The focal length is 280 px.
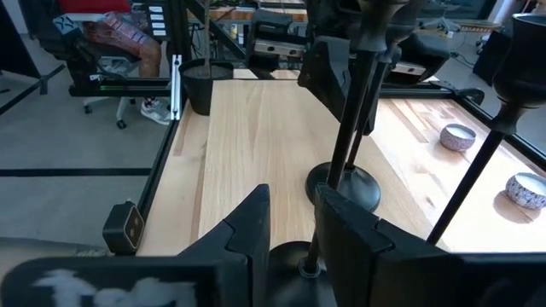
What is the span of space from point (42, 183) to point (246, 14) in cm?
148.8

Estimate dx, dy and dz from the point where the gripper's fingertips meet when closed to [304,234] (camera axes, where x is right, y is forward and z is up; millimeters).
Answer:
(16, 113, -47)

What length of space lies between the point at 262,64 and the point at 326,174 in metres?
0.121

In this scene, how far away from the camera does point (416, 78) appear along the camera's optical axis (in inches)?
11.14

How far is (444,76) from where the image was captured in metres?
3.092

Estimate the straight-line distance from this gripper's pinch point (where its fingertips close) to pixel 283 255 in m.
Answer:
0.105

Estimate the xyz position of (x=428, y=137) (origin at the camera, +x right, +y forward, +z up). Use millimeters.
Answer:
(347, 610, 33)

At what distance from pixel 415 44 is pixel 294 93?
0.199 m

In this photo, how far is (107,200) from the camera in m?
1.477

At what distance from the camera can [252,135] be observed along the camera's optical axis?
32.7 centimetres

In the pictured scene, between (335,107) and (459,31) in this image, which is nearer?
(335,107)

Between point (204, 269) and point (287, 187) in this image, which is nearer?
point (204, 269)

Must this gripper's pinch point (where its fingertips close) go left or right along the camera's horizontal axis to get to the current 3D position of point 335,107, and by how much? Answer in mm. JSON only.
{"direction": "right", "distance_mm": 42}

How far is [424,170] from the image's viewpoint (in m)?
0.519

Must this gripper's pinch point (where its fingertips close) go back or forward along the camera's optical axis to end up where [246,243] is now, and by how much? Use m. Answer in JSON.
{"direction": "back", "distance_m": 0.045}

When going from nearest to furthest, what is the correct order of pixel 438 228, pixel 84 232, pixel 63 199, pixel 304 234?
pixel 438 228 < pixel 304 234 < pixel 84 232 < pixel 63 199

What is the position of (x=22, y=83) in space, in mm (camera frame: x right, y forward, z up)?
(-2254, 2496, 629)

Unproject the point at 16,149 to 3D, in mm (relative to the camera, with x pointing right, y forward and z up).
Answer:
(-1638, 1771, 18)

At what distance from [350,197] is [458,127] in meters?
0.496

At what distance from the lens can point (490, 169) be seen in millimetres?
532

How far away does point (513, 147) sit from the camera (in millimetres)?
596

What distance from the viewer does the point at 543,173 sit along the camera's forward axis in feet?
1.737

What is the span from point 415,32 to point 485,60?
3729 millimetres

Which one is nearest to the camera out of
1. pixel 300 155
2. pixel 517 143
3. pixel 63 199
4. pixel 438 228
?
pixel 438 228

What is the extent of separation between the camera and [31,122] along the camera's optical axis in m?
2.020

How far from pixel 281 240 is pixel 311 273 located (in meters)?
0.039

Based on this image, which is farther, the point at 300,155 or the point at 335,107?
the point at 300,155
